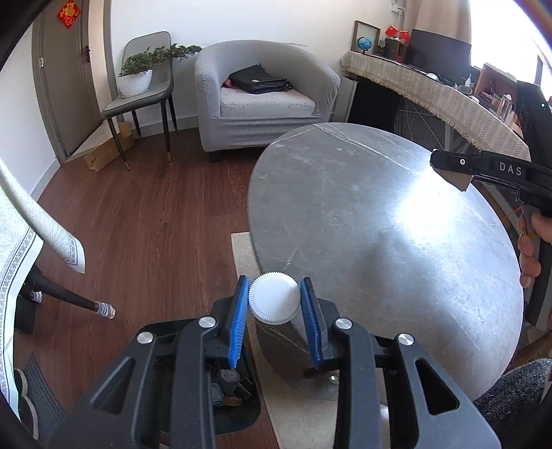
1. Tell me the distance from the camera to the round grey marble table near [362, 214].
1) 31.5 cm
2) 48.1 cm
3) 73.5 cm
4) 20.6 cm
4
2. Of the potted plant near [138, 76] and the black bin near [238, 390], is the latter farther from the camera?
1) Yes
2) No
2
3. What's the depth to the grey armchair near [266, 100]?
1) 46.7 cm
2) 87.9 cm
2
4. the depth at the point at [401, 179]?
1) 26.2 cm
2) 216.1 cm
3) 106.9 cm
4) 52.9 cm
1
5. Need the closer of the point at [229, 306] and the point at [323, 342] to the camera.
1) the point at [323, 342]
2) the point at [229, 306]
1
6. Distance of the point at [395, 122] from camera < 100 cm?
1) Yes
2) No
2
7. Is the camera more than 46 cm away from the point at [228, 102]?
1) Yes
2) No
1
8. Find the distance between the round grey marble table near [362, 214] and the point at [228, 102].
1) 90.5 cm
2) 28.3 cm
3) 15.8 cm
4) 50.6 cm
1
